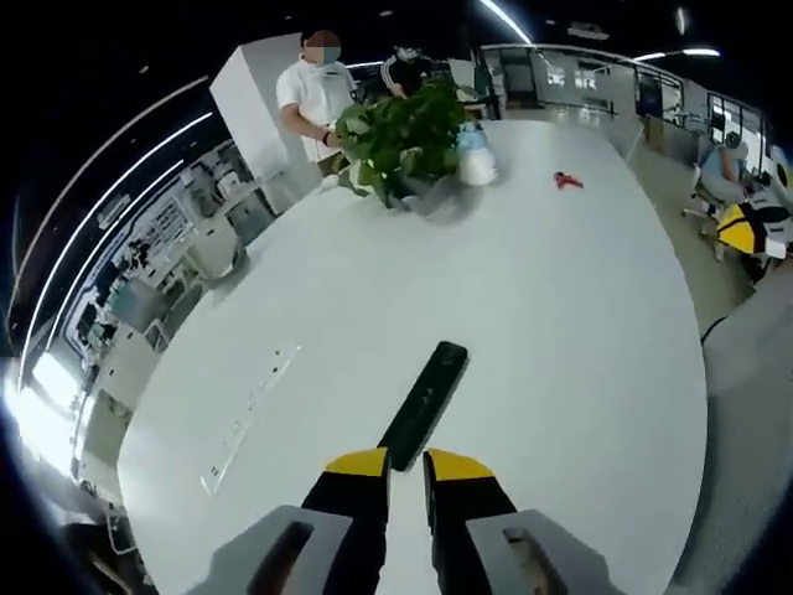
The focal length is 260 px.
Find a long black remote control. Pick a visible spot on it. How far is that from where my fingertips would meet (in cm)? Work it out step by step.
Where the fingertips would meet: at (404, 418), depth ≈ 12.4 cm
Long black remote control: at (416, 418), depth ≈ 25.6 cm
Ahead = object depth − fingertip depth = 25.6 − 12.4 = 13.2 cm
Right of the fingertips ≈ 1.0 cm
Down from the fingertips ≈ 5.4 cm
Straight-line distance = √(ahead² + right² + down²) = √(13.2² + 1.0² + 5.4²) = 14.3 cm
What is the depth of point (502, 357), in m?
0.279
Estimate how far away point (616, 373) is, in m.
0.217
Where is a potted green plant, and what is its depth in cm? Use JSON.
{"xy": [398, 141], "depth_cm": 44.7}
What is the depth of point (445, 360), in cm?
28.8
